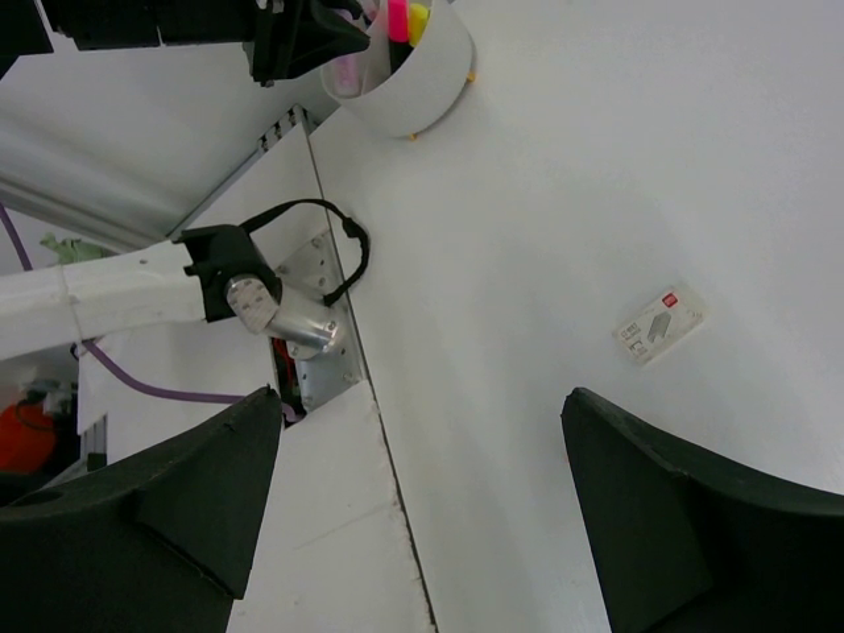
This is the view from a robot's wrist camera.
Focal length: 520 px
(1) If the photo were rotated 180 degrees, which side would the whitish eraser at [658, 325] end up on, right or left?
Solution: left
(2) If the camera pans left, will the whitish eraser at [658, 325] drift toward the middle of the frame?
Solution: no
